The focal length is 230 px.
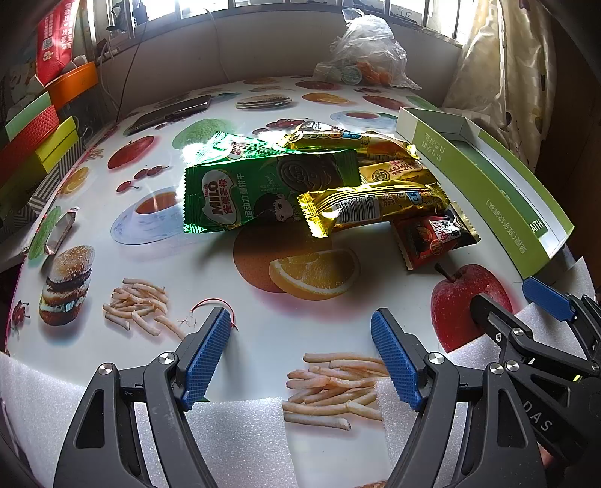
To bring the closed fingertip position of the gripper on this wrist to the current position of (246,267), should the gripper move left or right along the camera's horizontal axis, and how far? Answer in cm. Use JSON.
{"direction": "left", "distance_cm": 3.2}

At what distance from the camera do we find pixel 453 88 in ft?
1.582

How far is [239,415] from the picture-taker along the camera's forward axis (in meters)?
0.089

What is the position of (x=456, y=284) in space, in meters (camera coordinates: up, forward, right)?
(-0.023, 0.133, 0.110)

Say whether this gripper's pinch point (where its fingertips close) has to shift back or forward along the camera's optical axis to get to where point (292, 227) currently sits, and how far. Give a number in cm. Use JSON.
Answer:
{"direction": "forward", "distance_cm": 2.9}

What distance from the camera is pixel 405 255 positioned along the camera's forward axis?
14.4 centimetres

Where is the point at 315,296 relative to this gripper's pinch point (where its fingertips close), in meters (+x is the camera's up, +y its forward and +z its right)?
(0.009, 0.001, 0.010)

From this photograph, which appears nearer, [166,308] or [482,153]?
[166,308]

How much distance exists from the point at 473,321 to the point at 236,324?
0.152 meters

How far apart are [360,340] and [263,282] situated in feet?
0.213

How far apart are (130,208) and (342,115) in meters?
0.290

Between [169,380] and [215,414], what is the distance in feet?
0.147

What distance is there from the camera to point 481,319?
108mm

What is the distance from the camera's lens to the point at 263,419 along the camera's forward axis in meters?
0.088

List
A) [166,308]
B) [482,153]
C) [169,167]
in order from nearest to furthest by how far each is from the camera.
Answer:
[166,308] < [169,167] < [482,153]

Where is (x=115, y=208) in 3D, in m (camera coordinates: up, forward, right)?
(0.046, 0.179, -0.189)

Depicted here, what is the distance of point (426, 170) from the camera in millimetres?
174

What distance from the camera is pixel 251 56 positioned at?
0.417 metres

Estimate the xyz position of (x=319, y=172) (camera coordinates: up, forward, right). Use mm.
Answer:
(54, 151, 14)

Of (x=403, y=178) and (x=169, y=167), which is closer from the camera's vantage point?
(x=403, y=178)

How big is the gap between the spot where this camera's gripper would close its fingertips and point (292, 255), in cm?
3.7

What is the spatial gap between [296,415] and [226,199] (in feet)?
0.446

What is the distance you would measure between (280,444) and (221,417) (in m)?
0.031

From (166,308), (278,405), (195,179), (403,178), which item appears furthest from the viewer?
(403,178)

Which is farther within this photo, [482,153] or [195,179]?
[482,153]

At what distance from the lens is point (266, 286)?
0.134 m

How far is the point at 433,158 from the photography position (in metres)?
0.215
